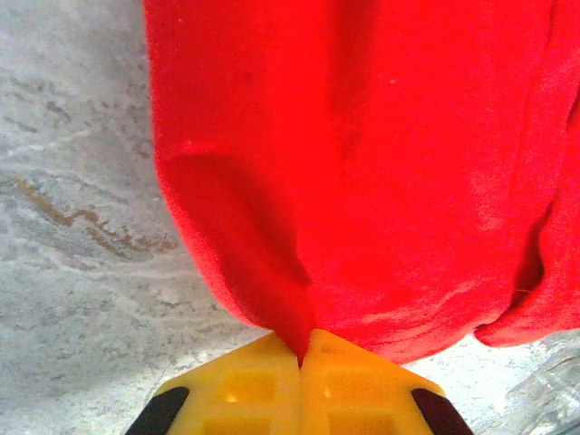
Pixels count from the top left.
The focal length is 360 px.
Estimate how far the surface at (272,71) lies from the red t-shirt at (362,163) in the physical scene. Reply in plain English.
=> About 0.033 m, straight-line.
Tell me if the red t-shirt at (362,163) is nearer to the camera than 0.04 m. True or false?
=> False
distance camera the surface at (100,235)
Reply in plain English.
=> 0.076 m, roughly.
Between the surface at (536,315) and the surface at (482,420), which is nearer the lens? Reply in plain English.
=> the surface at (536,315)
